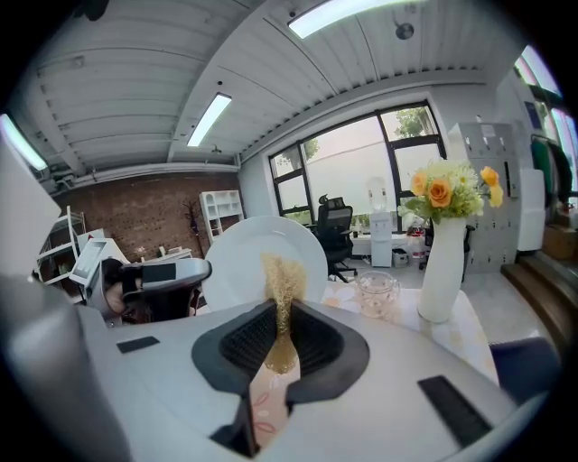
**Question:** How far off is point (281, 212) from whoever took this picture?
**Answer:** approx. 3.48 metres

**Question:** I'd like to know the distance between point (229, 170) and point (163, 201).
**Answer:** approx. 1.86 metres

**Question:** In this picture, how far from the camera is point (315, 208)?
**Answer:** approx. 2.90 metres

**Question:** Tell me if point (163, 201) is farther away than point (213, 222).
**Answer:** no

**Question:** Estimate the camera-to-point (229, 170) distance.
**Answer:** approx. 3.41 metres

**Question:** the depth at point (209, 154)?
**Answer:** approx. 2.88 metres

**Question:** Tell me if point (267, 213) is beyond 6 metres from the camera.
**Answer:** no

